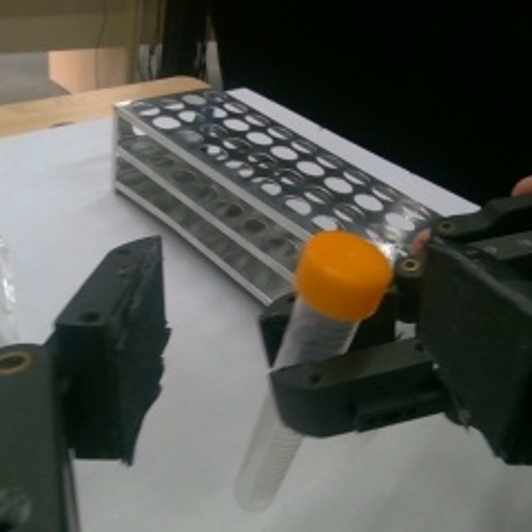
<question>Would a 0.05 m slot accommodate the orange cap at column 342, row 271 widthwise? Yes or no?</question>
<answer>Yes.</answer>
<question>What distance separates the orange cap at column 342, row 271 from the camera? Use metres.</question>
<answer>Roughly 0.107 m.</answer>
